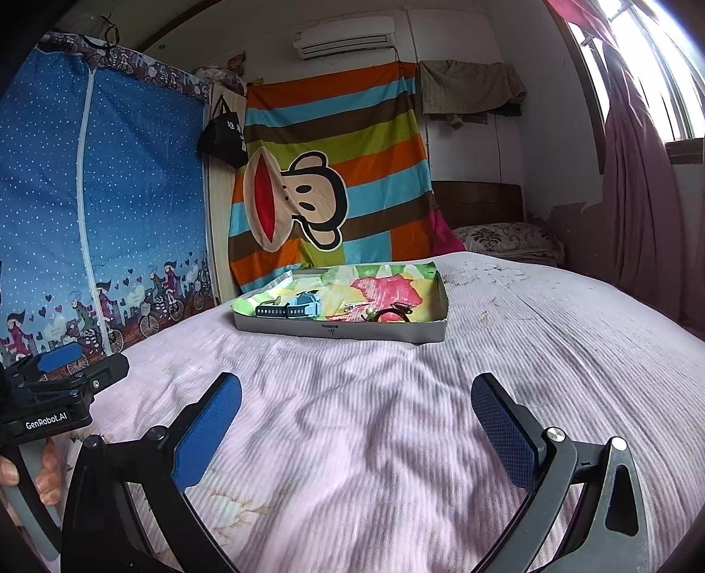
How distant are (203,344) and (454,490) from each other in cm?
37.6

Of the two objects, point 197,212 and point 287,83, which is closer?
point 197,212

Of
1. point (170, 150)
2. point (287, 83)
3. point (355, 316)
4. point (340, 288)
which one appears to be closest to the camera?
point (355, 316)

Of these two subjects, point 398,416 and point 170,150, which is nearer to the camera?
point 398,416

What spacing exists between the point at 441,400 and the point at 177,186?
4.315ft

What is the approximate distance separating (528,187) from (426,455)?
6.286ft

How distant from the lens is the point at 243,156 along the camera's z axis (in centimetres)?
138.8

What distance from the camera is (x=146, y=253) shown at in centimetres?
84.8

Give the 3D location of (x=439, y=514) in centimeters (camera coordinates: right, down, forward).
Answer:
(5.9, 15.3, 12.8)

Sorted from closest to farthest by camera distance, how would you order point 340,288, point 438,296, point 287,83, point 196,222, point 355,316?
point 355,316 < point 438,296 < point 340,288 < point 196,222 < point 287,83

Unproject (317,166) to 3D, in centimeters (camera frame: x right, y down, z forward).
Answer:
(-23.1, -79.3, 167.0)

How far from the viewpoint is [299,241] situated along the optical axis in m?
1.497

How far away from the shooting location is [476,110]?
143.1 cm

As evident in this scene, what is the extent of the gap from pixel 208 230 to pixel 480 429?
151.5 cm

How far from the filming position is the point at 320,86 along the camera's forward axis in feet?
5.127

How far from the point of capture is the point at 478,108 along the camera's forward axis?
4.668ft

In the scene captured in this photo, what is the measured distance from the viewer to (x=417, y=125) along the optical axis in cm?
152.6

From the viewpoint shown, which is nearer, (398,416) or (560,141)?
(398,416)

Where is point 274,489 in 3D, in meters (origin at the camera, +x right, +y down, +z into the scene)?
(-0.057, 0.146, 0.151)

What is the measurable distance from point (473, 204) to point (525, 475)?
1.844 m

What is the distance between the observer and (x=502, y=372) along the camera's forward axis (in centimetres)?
24.3

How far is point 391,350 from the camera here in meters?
0.341

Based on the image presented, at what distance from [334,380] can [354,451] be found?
10.8 cm
